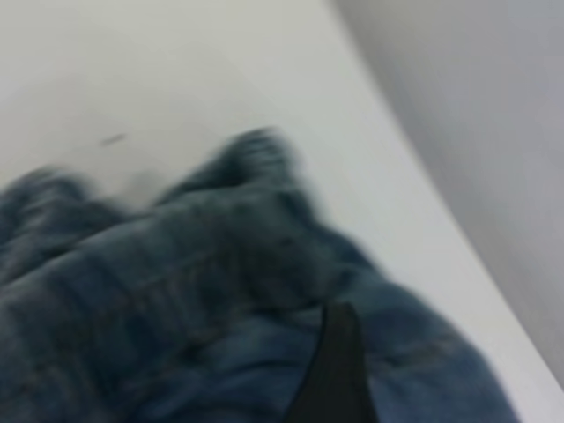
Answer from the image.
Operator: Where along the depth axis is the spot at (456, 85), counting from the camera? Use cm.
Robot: 38.3 cm
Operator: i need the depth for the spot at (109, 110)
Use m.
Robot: 0.177 m
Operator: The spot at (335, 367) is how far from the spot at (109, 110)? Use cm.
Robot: 12.1 cm
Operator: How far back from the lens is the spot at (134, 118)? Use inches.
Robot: 7.2 in
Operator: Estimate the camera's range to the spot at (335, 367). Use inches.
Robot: 3.8 in
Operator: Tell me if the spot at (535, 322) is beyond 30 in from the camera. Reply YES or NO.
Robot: NO
